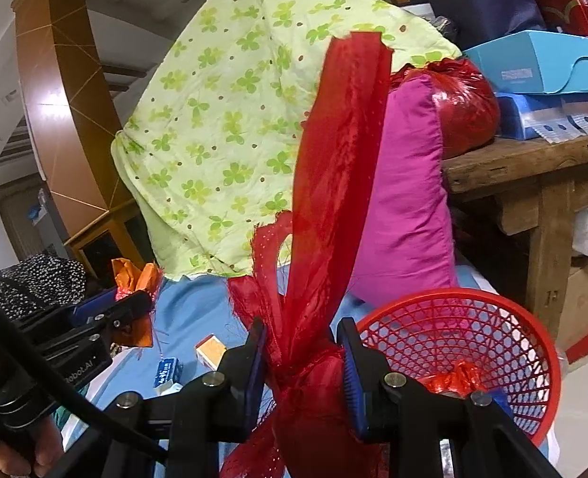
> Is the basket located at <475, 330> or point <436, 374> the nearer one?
the basket located at <475, 330>
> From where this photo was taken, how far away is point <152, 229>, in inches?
about 50.4 in
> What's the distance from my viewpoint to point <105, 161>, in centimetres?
about 115.5 cm
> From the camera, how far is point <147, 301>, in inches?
about 7.8 in
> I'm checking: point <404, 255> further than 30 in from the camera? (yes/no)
no
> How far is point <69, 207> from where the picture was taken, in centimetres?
about 112.7 cm
